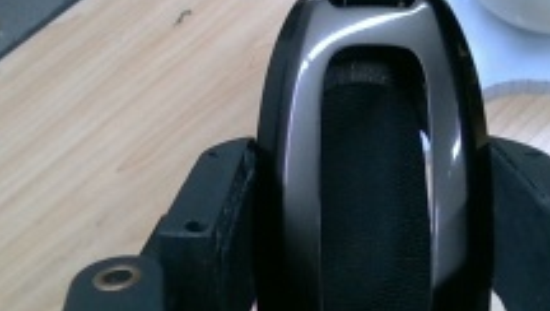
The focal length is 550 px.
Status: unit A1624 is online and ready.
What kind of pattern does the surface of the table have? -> It has a light wood grain pattern.
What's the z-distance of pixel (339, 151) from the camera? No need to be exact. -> about 4 in
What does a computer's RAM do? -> Temporarily holds data in use
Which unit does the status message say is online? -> The status message says unit A1624 is online.
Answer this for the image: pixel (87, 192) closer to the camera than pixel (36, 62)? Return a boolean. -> true
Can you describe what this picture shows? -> A glossy black and grey oval object, which looks like a key fob, sits between two black gripper jaws above a light wooden surface.
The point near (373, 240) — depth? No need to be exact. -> about 4 in
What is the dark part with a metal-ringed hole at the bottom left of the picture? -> It looks like part of the black gripper that is holding the object.
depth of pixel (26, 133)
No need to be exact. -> about 18 in
